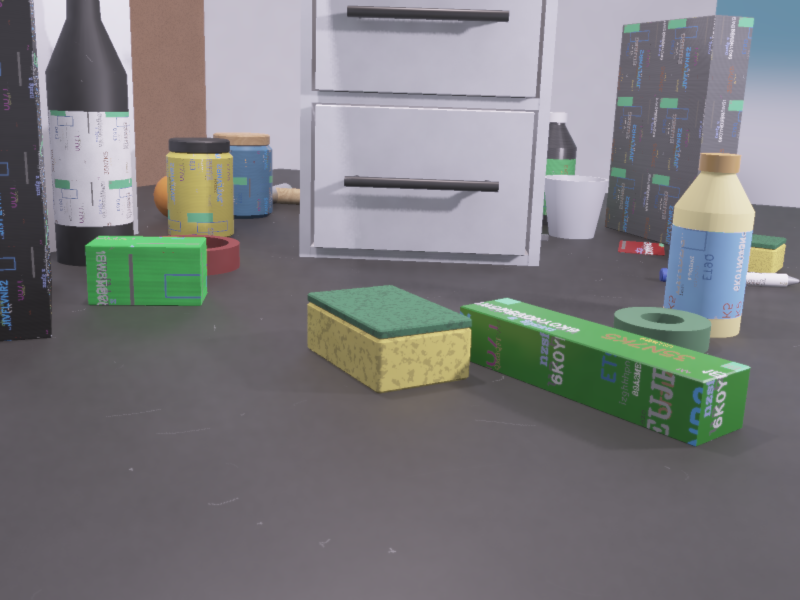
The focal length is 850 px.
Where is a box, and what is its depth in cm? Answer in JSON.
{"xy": [146, 271], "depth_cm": 69.8}
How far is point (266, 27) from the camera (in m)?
3.60
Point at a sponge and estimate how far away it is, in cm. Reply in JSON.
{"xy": [389, 337], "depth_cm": 51.1}
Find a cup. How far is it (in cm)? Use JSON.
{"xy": [573, 205], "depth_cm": 109.2}
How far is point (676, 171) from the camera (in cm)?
106.5
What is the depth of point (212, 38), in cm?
347.1
